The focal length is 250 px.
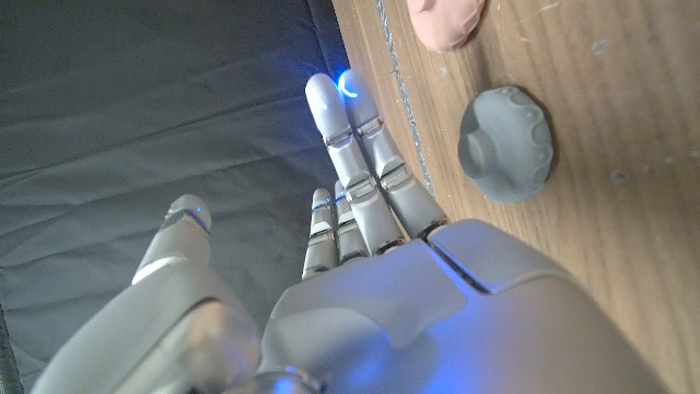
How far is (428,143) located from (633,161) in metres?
0.171

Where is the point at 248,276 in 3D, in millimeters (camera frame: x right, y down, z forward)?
(-198, 140, 507)

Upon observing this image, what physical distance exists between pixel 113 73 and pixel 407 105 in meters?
0.597

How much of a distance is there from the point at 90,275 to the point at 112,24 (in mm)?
463

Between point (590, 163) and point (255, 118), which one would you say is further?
point (255, 118)

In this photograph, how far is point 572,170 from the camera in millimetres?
111

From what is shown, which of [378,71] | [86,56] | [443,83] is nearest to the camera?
[443,83]

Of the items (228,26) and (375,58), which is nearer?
(375,58)

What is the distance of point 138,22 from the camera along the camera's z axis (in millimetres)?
497

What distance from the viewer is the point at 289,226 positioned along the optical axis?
51.7cm

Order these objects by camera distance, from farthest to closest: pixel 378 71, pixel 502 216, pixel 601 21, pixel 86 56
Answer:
1. pixel 86 56
2. pixel 378 71
3. pixel 502 216
4. pixel 601 21

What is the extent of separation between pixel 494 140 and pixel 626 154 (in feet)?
0.157

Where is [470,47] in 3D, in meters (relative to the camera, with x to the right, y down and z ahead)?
(0.079, -0.089, 0.152)

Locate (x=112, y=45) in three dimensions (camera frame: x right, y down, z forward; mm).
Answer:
(-469, -291, 494)

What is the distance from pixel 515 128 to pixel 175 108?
1.951ft

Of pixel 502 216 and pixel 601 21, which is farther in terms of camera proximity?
pixel 502 216

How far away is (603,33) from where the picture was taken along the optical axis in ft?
0.284

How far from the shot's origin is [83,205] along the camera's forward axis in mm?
489

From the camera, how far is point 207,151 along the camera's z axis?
507 mm

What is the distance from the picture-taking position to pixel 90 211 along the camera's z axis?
1.606 ft

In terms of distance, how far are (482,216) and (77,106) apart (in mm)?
734

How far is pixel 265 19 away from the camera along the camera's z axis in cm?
51.4

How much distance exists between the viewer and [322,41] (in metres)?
0.521
